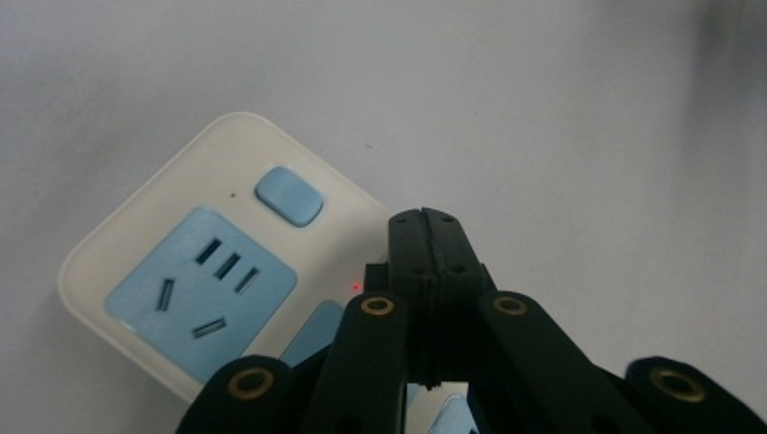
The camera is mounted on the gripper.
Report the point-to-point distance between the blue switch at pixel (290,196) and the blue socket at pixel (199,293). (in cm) ~3.5 centimetres
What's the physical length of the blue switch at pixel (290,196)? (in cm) ~1.9 centimetres
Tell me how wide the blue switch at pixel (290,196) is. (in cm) ~1.2 centimetres
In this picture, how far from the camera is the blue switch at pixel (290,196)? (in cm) ~11.2 centimetres
